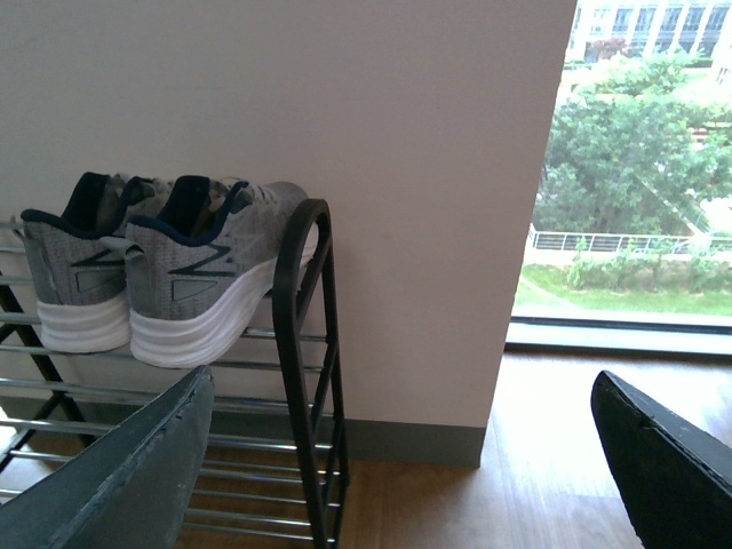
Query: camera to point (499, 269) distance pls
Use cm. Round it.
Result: 59 centimeters
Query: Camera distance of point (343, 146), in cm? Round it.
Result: 52 centimeters
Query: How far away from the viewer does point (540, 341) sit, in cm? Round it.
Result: 117 centimeters
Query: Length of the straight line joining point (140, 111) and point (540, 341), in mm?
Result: 1025 millimeters
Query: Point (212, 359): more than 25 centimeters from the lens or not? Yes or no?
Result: yes
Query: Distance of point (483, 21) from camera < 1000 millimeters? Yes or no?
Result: yes
